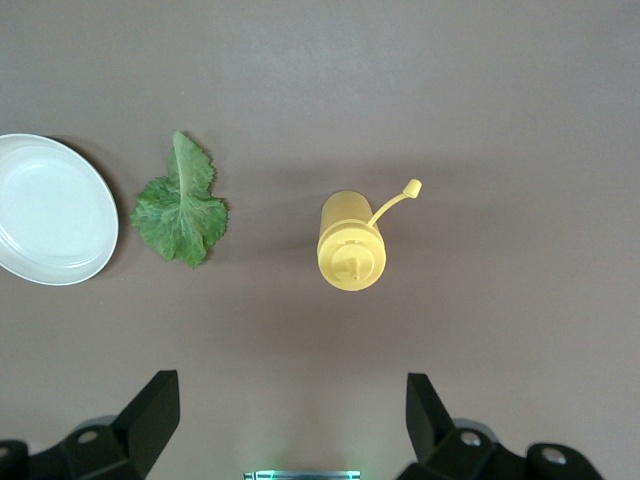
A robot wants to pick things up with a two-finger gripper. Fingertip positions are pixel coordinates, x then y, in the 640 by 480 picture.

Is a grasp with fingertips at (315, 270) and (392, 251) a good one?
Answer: Yes

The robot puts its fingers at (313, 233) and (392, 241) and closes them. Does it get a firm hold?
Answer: Yes

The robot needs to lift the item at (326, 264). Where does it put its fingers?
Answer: [[309, 269], [395, 234]]

